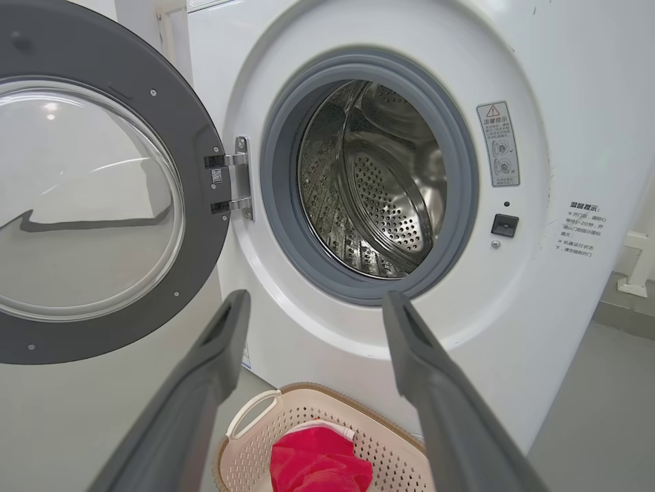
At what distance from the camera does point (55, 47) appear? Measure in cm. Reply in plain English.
That's 34.1 centimetres.
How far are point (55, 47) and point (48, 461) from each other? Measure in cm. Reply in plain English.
Roughly 65.3 centimetres.
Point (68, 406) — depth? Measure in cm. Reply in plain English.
63.8 centimetres.
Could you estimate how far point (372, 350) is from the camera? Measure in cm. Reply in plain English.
About 50.6 centimetres from the camera.
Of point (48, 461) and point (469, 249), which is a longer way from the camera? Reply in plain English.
It's point (48, 461).
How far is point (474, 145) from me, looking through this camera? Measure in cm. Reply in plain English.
35.1 centimetres.
